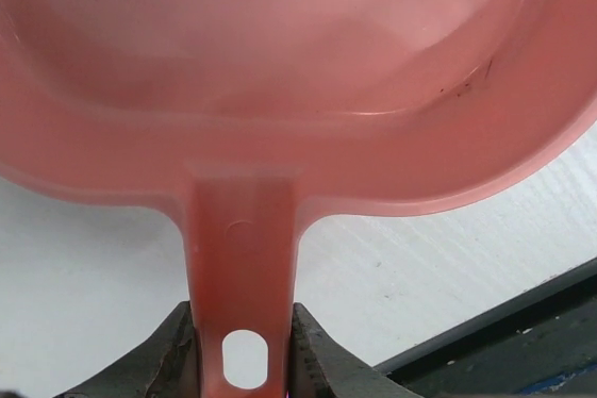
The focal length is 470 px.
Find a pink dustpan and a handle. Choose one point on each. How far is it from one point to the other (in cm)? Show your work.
Pink dustpan: at (256, 113), depth ≈ 12.5 cm
Handle: at (241, 209), depth ≈ 11.0 cm
Gap across the image ≈ 2.8 cm
Depth gap = 12.5 − 11.0 = 1.5 cm
Total distance = √(gap across the image² + depth gap²) = √(2.8² + 1.5²) = 3.2 cm
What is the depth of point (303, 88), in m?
0.121
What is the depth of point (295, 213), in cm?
11.1
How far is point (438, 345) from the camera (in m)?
0.239
